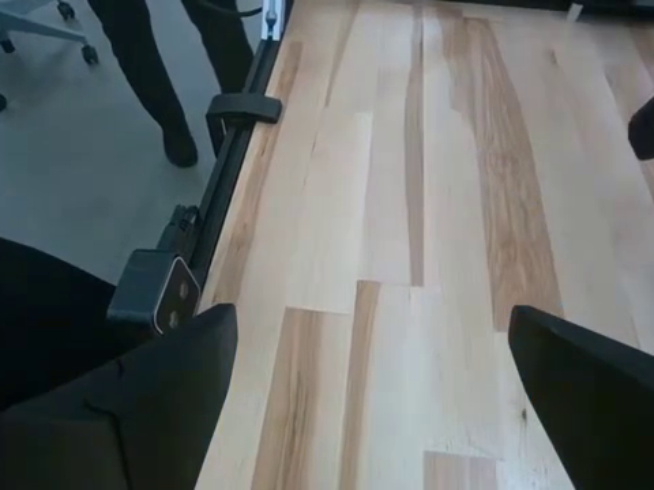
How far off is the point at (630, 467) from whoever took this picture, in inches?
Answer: about 2.7 in
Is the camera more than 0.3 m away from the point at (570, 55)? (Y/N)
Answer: Y
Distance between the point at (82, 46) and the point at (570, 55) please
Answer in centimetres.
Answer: about 197.2 cm
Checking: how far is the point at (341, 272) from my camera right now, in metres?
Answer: about 0.303 m
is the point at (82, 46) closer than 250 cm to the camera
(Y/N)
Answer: Y
